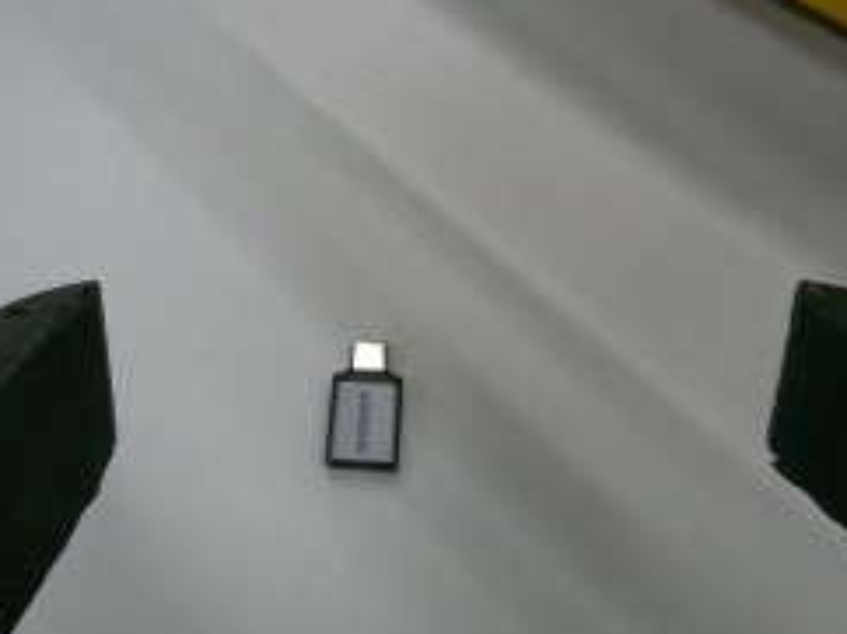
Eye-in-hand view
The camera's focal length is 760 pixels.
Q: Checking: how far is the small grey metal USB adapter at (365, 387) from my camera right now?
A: 6.1 in.
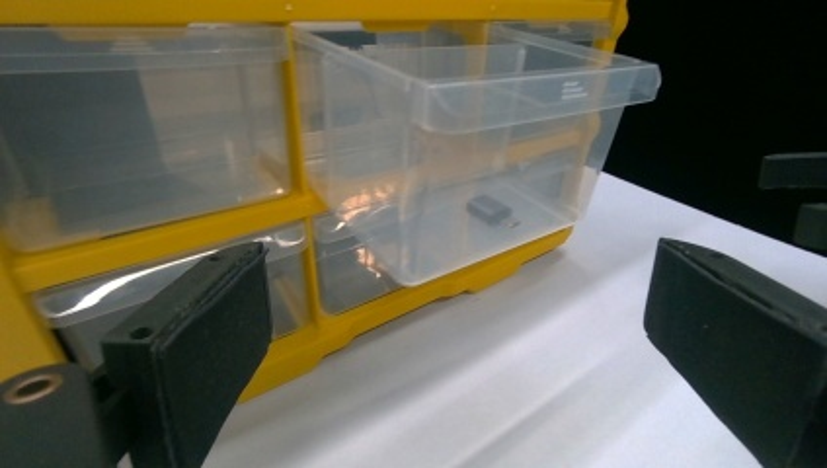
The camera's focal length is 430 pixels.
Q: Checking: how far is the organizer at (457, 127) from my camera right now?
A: 4.8 in.
